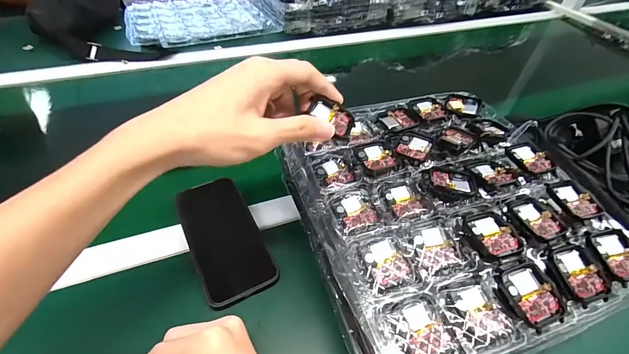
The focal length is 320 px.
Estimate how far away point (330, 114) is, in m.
0.294
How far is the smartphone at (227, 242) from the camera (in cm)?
37.9
